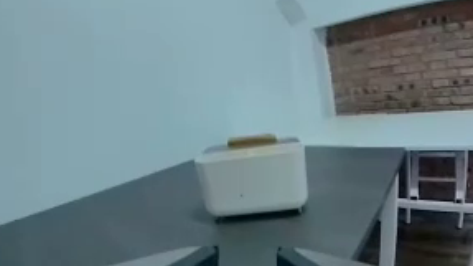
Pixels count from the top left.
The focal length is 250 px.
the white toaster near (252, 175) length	7.6 in
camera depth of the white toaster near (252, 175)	17.3 in
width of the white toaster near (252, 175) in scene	5.0 in
